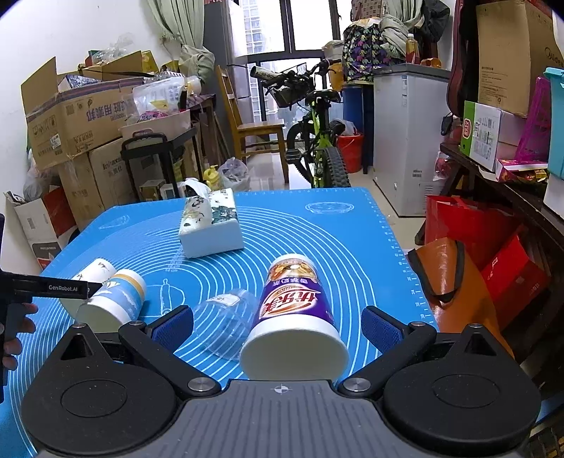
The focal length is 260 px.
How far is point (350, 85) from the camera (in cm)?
160.1
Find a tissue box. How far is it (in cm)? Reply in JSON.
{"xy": [210, 229], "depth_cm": 34.9}
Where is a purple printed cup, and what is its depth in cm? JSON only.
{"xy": [294, 341], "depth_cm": 16.3}
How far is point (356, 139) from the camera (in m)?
1.78
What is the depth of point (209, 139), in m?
1.69
